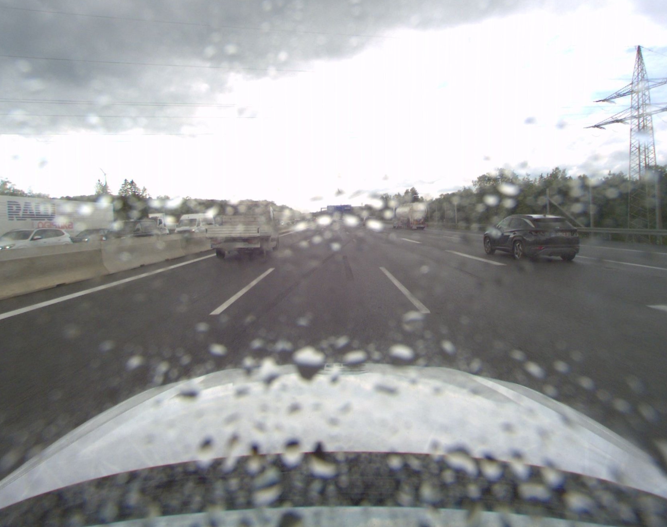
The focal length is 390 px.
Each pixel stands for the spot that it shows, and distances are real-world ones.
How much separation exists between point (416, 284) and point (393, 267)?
3.38m

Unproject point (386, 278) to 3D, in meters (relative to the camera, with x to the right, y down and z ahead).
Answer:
(1.34, 0.34, 10.10)

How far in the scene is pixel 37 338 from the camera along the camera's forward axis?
5.40m

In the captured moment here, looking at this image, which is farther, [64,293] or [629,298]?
[64,293]

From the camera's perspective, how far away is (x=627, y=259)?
531 inches

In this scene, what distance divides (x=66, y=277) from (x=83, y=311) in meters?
3.90

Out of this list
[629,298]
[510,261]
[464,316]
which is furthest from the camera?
[510,261]

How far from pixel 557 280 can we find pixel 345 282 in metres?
5.06

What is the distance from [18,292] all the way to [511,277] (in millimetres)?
11280

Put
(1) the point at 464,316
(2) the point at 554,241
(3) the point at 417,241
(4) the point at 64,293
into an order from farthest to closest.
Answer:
(3) the point at 417,241, (2) the point at 554,241, (4) the point at 64,293, (1) the point at 464,316

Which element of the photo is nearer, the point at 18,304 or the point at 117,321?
the point at 117,321

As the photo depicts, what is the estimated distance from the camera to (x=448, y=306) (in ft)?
22.6

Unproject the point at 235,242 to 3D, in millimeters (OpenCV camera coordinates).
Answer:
(-3350, -763, 13122)

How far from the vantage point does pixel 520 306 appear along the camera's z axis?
22.1ft

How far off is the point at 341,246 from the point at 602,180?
75134mm

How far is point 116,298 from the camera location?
823cm

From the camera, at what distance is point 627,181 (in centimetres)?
7886

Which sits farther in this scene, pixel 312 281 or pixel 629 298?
pixel 312 281

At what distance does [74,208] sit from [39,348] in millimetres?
31246

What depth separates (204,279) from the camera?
10542 mm

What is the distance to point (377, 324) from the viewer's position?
582 cm

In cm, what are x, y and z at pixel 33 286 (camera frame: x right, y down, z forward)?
(-684, 48, 881)

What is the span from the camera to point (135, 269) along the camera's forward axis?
13.1m
